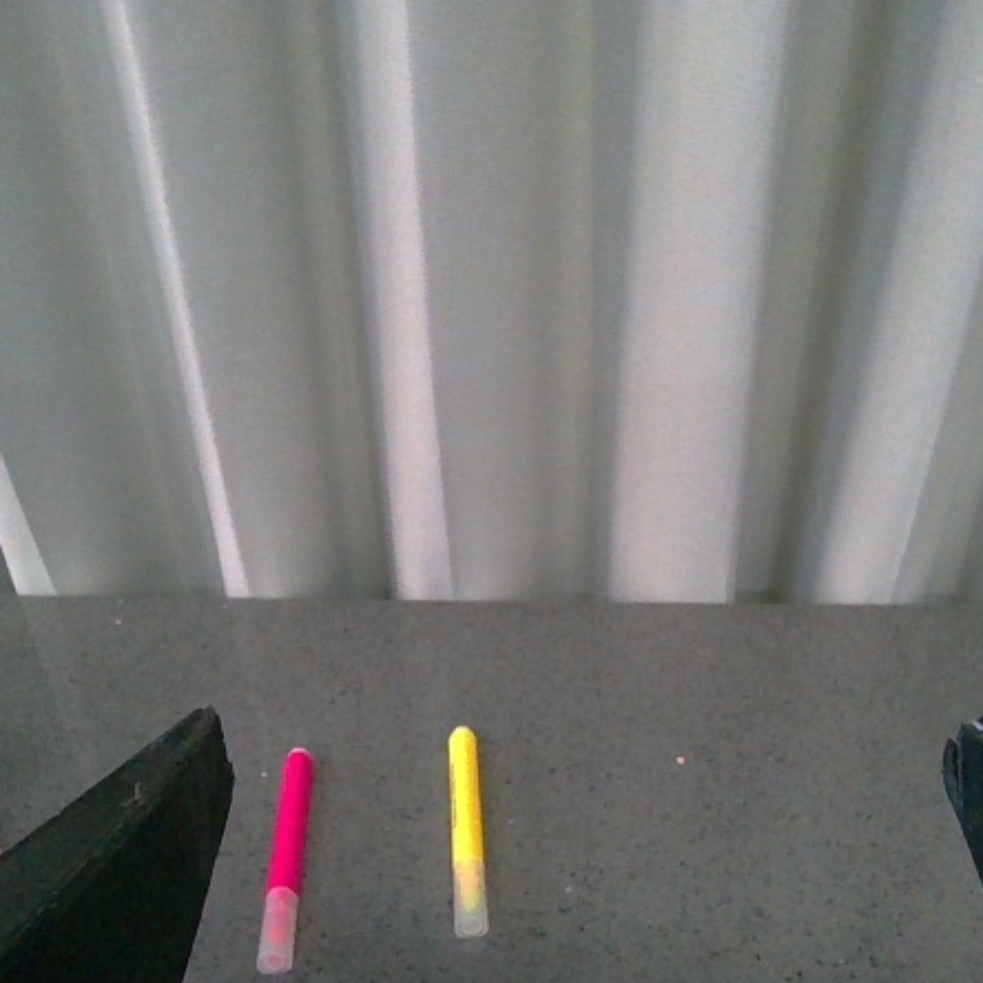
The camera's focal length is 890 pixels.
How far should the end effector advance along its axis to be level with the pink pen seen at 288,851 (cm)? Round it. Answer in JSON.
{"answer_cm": 22}
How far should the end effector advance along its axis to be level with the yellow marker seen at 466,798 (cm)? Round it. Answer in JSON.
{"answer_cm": 26}
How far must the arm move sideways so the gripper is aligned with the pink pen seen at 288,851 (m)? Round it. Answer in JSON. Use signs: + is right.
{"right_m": -0.12}
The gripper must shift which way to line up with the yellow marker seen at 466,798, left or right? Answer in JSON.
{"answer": "left"}
